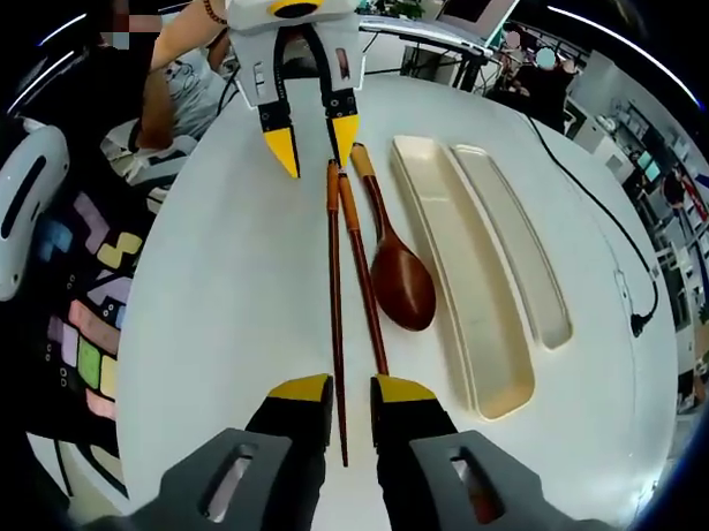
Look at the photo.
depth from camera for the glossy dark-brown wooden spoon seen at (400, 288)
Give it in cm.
Depth: 14.2 centimeters.

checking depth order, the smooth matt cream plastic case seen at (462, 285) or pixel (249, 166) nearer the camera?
the smooth matt cream plastic case seen at (462, 285)

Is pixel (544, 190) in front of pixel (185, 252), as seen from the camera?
No

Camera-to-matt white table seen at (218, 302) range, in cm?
Looks like 14.2 centimeters.

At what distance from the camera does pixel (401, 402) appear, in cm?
About 8.0 centimeters.

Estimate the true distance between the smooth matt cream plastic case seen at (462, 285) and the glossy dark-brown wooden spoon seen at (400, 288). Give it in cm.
I get 5.5 centimeters.

